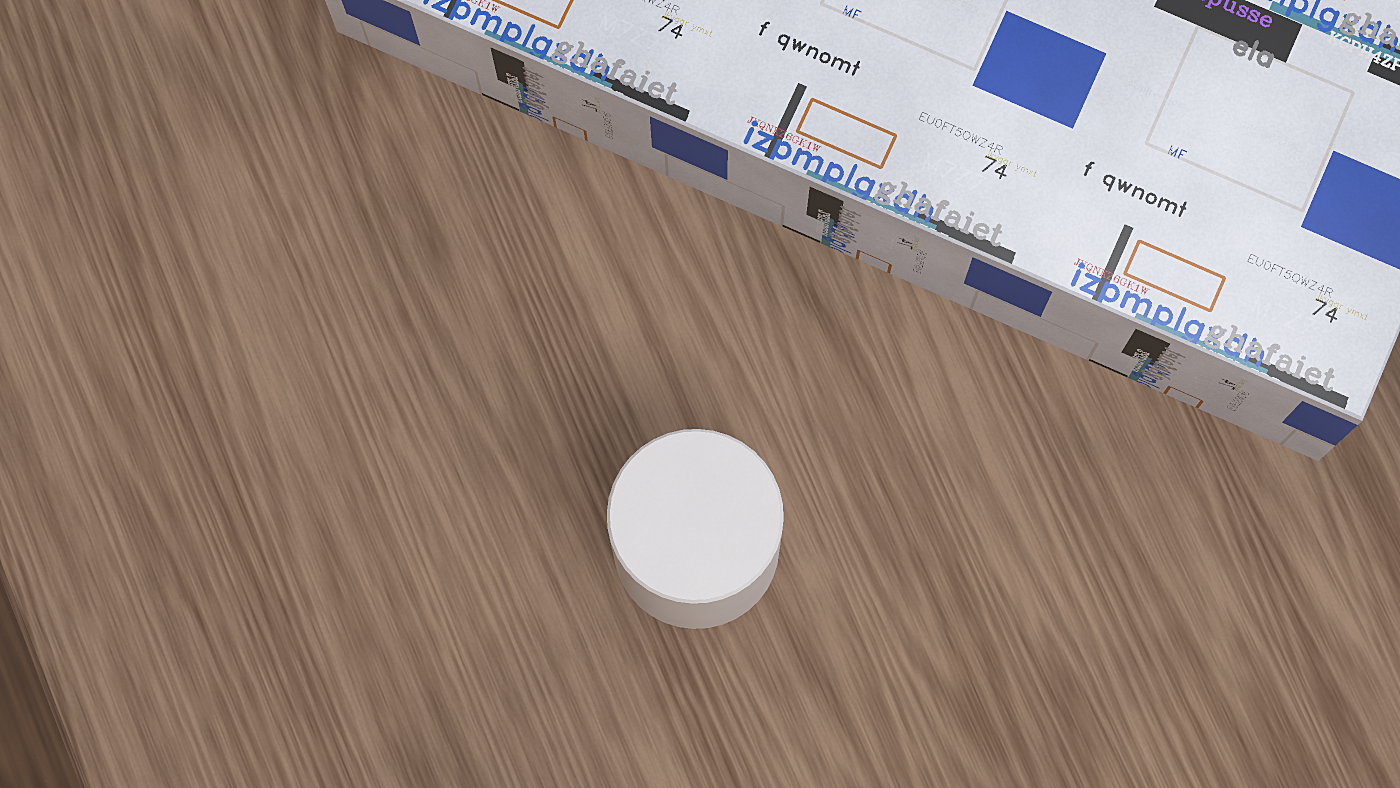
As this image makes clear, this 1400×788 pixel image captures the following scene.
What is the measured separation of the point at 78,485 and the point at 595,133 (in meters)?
0.169

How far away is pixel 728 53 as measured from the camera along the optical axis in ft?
2.535

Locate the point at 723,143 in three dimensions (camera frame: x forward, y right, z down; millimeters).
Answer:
(770, 6, -64)

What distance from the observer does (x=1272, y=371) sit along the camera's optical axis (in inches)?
29.73

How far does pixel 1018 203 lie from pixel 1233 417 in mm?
92

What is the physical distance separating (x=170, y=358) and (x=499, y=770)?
0.144 meters

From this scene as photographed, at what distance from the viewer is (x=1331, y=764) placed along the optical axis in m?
0.792

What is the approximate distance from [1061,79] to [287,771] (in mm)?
273

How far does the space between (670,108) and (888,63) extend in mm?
58

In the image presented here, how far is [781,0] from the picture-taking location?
2.545 feet

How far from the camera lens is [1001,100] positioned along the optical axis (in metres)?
0.770

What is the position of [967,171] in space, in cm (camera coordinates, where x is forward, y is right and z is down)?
(76.6, 6.9, -5.7)

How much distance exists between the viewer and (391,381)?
2.671ft

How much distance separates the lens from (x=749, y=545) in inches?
29.62

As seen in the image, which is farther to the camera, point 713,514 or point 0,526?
point 0,526

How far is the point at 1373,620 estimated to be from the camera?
0.799 m

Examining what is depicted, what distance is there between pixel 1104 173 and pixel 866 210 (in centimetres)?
6.2

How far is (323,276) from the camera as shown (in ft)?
2.691

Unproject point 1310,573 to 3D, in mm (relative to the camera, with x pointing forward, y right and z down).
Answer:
(802, 164, 48)
